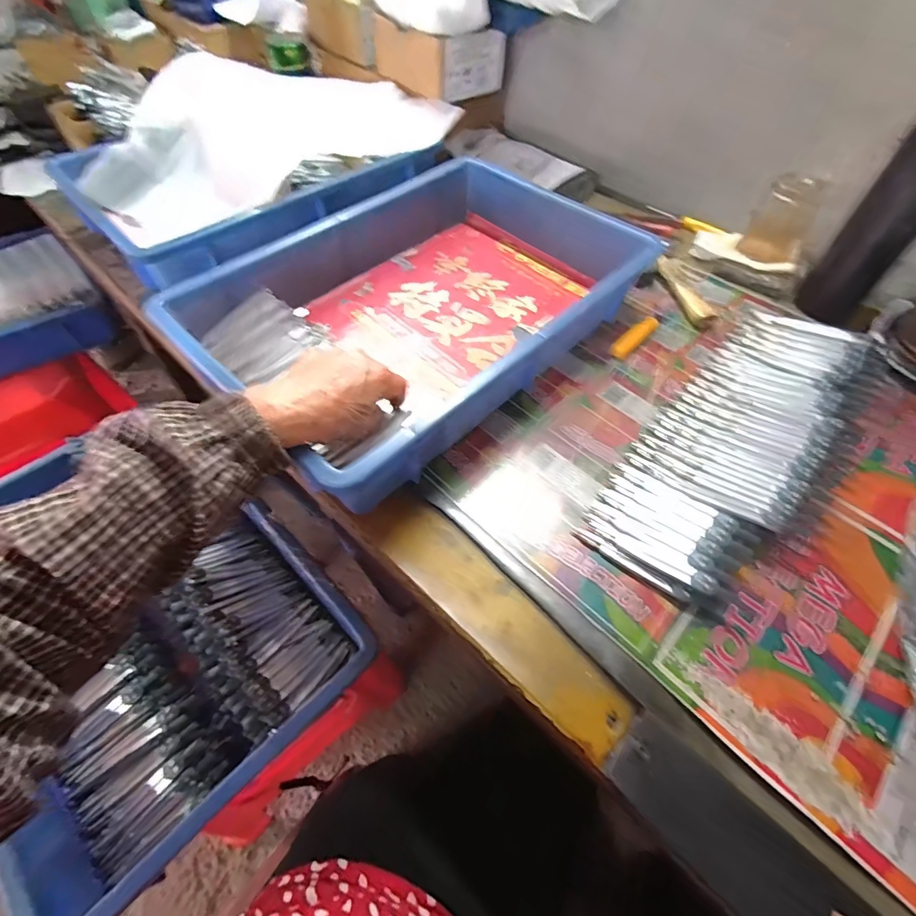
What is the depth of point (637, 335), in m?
0.488
